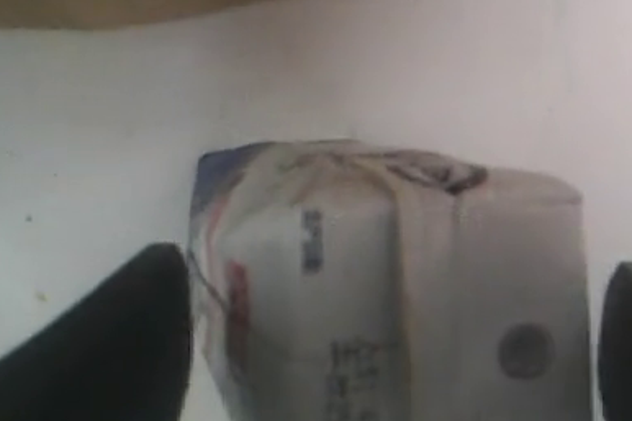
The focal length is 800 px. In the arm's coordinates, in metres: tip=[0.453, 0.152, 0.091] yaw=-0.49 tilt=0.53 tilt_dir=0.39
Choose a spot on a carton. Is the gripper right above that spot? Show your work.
Carton: at (410, 330)
Where the gripper would land: (402, 326)
Error right in the picture ≈ -0.009 m
Error up in the picture ≈ 0.006 m
Picture right, in the arm's axes = (cos(yaw), sin(yaw)) = (cos(-0.49), sin(-0.49)) = (0.882, -0.471)
Picture up, in the arm's axes = (-sin(yaw), cos(yaw)) = (0.471, 0.882)
Move = error right × picture right + error up × picture up = -0.009 × (0.882, -0.471) + 0.006 × (0.471, 0.882) = (-0.005, 0.010) m
Target = tip + move = (0.453, 0.152) + (-0.005, 0.010) = (0.448, 0.162) m
Distance to move = √((-0.005)² + 0.010²) = 0.011 m
Lined up (within 0.02 m)? 0.011 < 0.02, so yes
